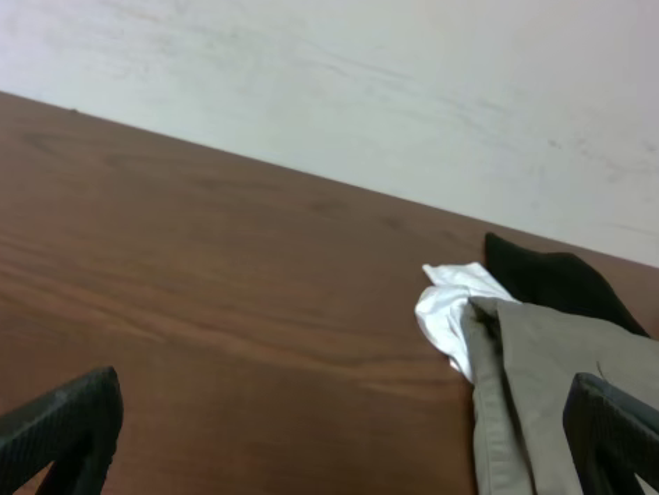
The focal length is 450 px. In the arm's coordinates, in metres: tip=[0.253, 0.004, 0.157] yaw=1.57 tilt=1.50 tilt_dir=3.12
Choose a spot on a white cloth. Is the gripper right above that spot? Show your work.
White cloth: at (463, 280)
Going straight down, the gripper lands: below the image
Gap right in the image ≈ 0.161 m
Gap up in the image ≈ 0.323 m
Image right, in the arm's axes = (cos(yaw), sin(yaw)) = (cos(1.57), sin(1.57)) = (0.001, 1.000)
Image up, in the arm's axes = (-sin(yaw), cos(yaw)) = (-1.000, 0.001)
Move = gap right × image right + gap up × image up = 0.161 × (0.001, 1.000) + 0.323 × (-1.000, 0.001) = (-0.323, 0.161) m
Goal = tip + move = (0.253, 0.004) + (-0.323, 0.161) = (-0.070, 0.165) m
Length of the move = √((-0.323)² + 0.161²) = 0.361 m
Lined up (within 0.02 m)? 0.361 ≥ 0.02, so no
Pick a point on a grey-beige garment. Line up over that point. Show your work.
Grey-beige garment: at (559, 346)
Going straight down, the gripper lands: below the image
Gap right in the image ≈ 0.187 m
Gap up in the image ≈ 0.185 m
Image right, in the arm's axes = (cos(yaw), sin(yaw)) = (cos(1.57), sin(1.57)) = (0.001, 1.000)
Image up, in the arm's axes = (-sin(yaw), cos(yaw)) = (-1.000, 0.001)
Move = gap right × image right + gap up × image up = 0.187 × (0.001, 1.000) + 0.185 × (-1.000, 0.001) = (-0.185, 0.187) m
Goal = tip + move = (0.253, 0.004) + (-0.185, 0.187) = (0.068, 0.191) m
Length of the move = √((-0.185)² + 0.187²) = 0.263 m
Already lined up (within 0.02 m)? 0.263 ≥ 0.02, so no
